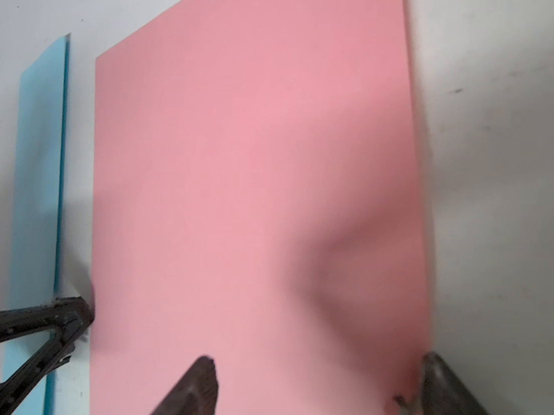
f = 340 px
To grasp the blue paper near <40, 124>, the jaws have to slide left.
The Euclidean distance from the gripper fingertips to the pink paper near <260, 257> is 5 centimeters.
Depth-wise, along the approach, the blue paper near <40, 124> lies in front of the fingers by 20 centimeters.
